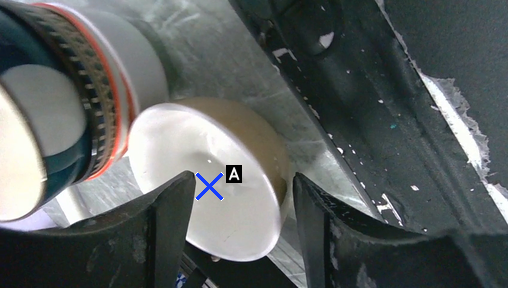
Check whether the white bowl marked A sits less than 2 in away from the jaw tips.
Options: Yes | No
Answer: No
